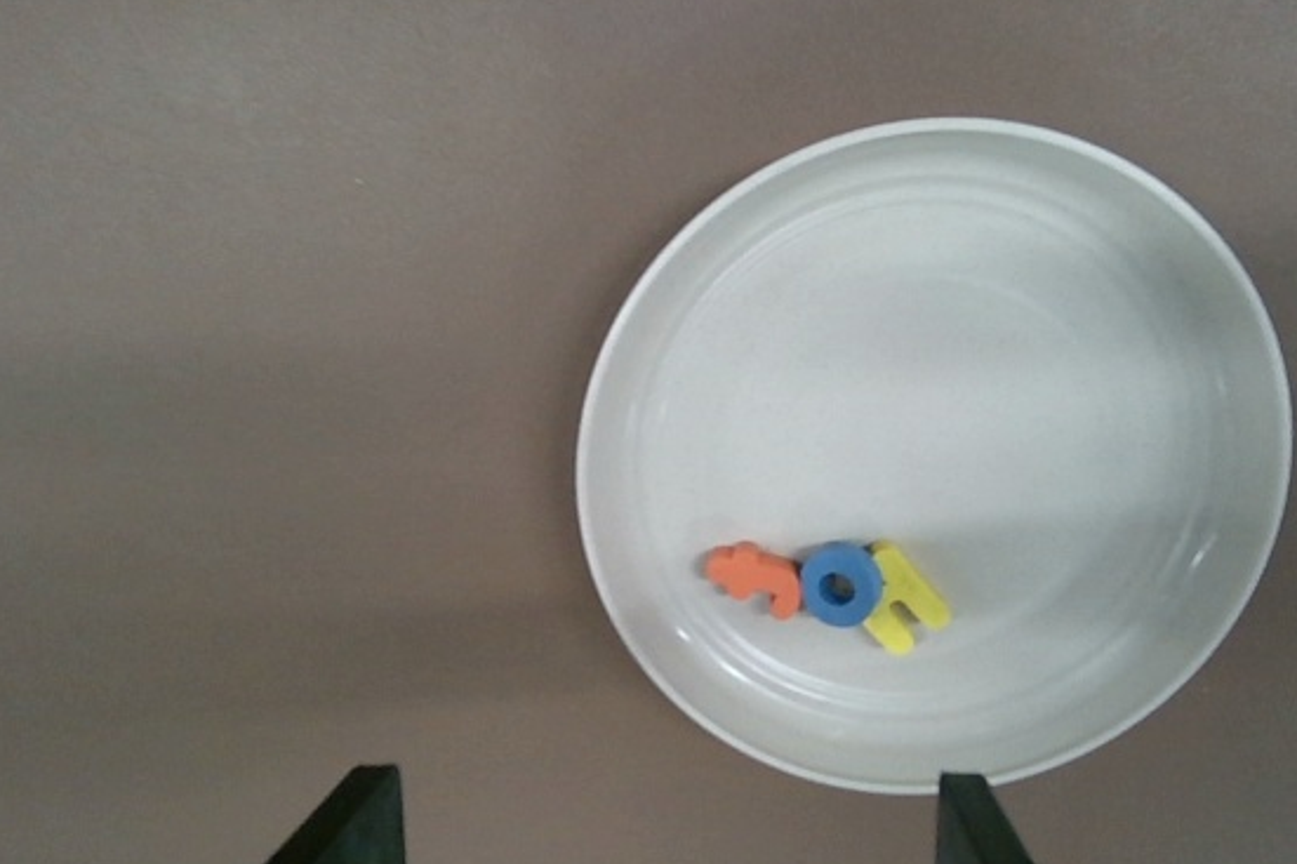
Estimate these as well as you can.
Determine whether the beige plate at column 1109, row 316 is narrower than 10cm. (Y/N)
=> N.
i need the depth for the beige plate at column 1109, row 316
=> Maybe 25.4cm.
